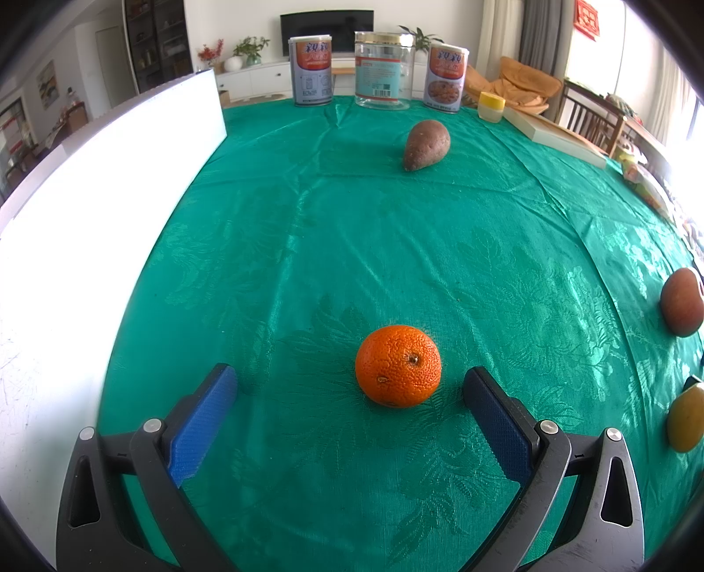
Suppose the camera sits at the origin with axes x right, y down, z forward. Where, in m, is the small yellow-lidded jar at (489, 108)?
0.233, -0.301, 0.328
